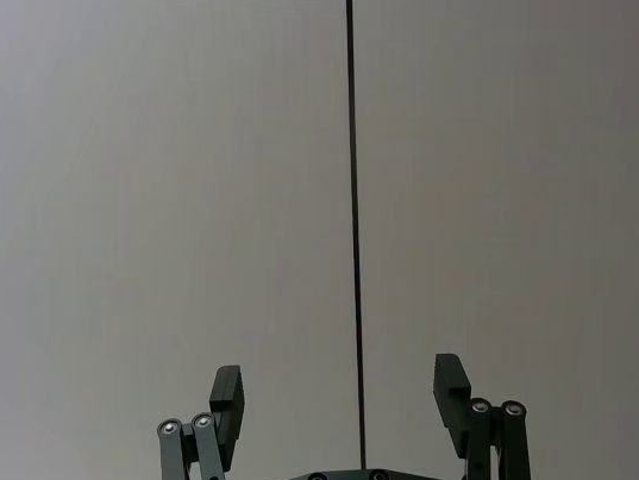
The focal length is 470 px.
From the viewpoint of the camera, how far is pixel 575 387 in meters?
0.327

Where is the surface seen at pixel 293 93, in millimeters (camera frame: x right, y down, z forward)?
(-18, -102, 326)

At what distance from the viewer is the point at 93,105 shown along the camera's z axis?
0.361 meters

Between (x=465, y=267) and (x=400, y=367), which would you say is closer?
(x=465, y=267)

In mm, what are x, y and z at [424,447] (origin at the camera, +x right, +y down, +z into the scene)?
(82, 163, 366)

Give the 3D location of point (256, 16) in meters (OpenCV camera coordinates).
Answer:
(-0.043, -0.153, 0.320)

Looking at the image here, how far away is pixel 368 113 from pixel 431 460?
0.886ft

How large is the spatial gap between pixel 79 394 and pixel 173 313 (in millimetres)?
137

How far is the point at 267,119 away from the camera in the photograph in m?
0.335

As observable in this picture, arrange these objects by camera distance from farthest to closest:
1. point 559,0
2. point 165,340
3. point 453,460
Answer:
point 165,340, point 453,460, point 559,0

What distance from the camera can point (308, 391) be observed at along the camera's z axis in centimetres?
37.7

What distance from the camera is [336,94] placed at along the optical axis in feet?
1.050

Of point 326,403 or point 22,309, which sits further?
point 22,309

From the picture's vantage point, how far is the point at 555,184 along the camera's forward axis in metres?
0.300

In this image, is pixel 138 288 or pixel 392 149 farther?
pixel 138 288

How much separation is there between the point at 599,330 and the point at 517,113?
0.158m

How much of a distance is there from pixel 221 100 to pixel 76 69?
4.72 inches

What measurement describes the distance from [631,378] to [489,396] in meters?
0.095

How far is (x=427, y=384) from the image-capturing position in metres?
0.352

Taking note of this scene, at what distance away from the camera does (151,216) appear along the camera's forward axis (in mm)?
373

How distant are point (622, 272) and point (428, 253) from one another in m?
0.126

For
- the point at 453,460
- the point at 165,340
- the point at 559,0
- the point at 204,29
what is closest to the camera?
the point at 559,0

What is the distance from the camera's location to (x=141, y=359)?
16.05 inches
